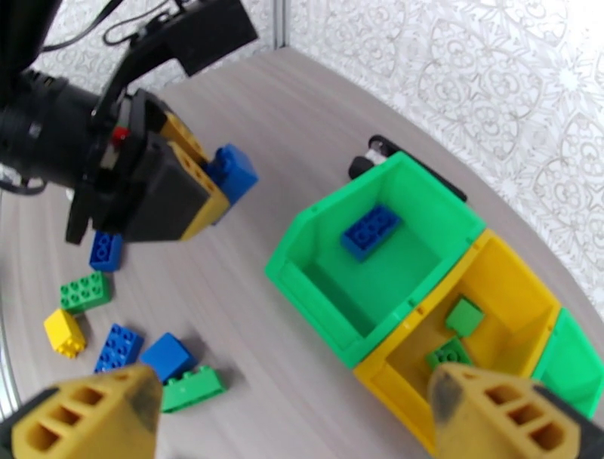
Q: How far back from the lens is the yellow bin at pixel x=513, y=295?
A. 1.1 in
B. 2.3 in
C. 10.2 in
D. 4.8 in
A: C
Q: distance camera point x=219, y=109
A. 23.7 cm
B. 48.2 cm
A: B
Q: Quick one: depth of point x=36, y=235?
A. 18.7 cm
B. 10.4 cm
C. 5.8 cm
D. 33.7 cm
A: D
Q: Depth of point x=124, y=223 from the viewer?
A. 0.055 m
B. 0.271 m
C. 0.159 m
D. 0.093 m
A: C
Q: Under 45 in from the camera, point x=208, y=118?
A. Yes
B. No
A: A
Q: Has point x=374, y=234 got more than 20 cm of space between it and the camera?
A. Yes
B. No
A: A
